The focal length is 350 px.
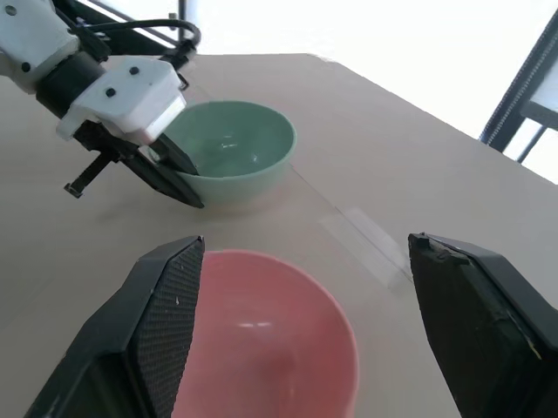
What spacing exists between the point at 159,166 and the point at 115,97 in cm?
8.1

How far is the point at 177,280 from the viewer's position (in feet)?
0.259

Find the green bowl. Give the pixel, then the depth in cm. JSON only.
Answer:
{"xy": [236, 148], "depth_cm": 39.5}

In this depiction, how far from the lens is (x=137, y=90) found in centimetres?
20.3

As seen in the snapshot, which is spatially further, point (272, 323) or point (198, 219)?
point (198, 219)

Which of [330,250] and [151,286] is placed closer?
[151,286]

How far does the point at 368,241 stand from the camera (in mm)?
349

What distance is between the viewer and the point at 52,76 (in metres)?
0.218

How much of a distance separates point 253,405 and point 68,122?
8.30 inches

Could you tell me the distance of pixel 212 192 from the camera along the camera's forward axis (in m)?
0.304

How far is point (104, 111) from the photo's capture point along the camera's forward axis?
20.2cm

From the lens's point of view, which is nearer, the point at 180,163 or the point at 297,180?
the point at 180,163

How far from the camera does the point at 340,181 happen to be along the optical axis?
0.424 meters

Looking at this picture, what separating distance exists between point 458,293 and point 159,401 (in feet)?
0.214

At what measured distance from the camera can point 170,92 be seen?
211mm

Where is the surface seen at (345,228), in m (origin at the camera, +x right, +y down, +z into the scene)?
(0.074, 0.021, 0.358)

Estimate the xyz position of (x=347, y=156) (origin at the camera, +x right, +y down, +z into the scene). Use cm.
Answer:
(10.1, -7.3, 47.6)

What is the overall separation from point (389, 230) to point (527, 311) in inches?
12.51
